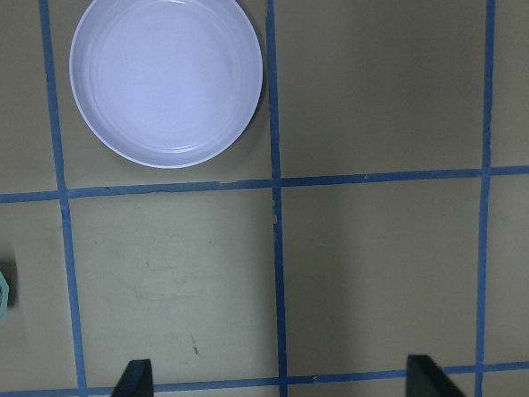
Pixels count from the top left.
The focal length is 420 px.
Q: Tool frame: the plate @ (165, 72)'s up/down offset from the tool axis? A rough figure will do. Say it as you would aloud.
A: Up: eighteen centimetres
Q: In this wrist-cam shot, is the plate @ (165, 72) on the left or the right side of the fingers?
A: Left
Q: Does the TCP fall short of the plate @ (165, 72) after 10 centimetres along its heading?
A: Yes
